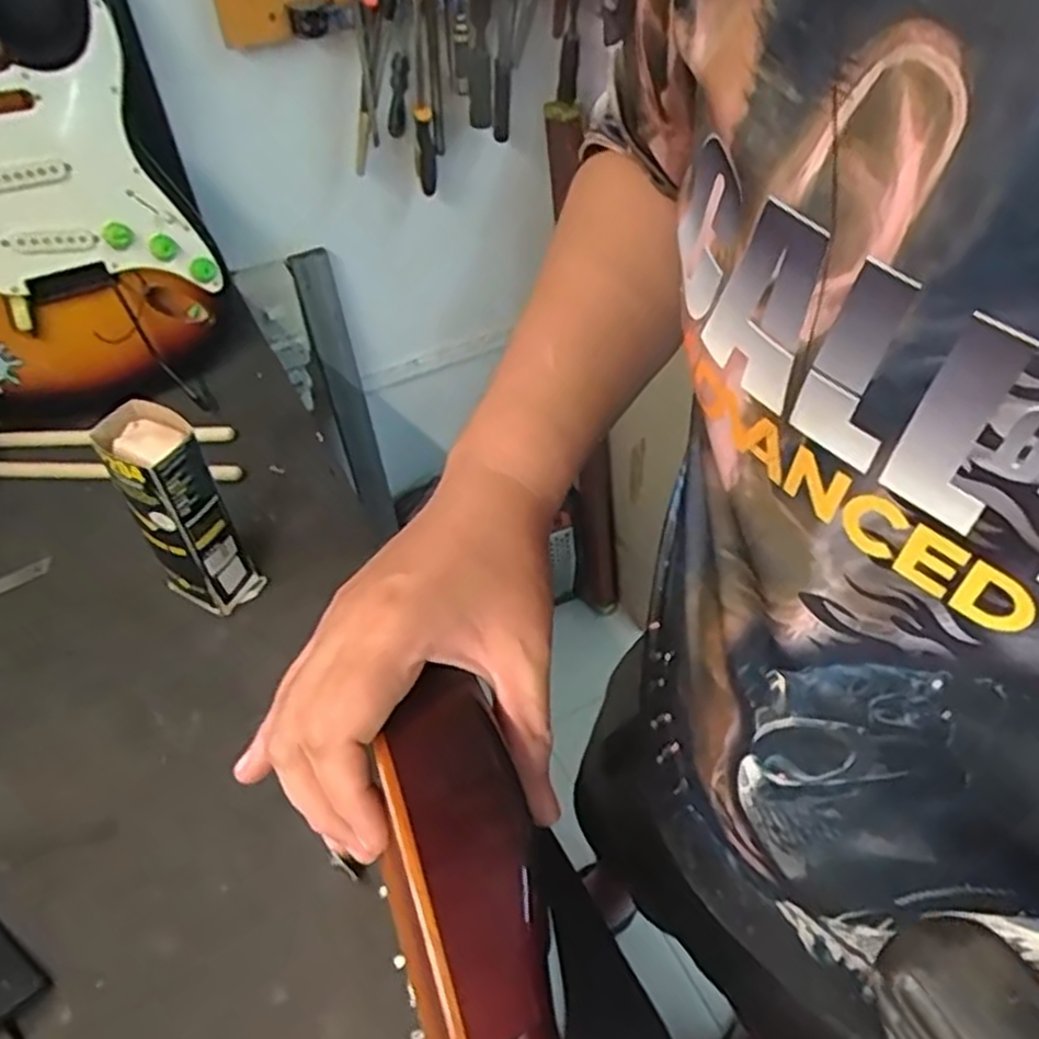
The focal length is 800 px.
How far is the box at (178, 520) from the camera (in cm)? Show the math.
Edge pixels: (126, 402), (232, 613)
Actual size ≈ 19.3 cm
Size in pixels = √((232 − 126)² + (613 − 402)²) = 236 px
Depth = focal length × actual size / size in pixels = 800 × 19.3 / 236 = 65.4 cm
